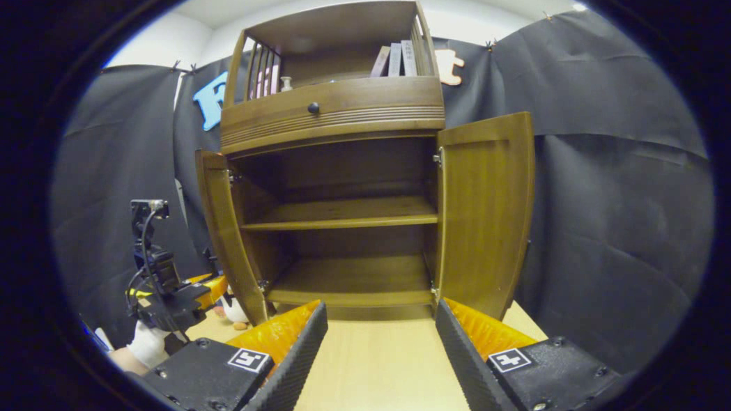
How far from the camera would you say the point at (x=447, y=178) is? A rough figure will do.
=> That's 17 inches.
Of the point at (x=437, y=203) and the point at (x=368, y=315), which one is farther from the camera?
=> The point at (x=368, y=315) is further away.
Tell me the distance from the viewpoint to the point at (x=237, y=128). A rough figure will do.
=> Around 18 inches.
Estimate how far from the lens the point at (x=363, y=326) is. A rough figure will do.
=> 23 inches.
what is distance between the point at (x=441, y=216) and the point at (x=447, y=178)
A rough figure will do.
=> About 4 inches, straight-line.
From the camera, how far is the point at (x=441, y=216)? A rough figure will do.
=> Depth: 19 inches.
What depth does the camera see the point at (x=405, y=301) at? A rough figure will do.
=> Its depth is about 23 inches.
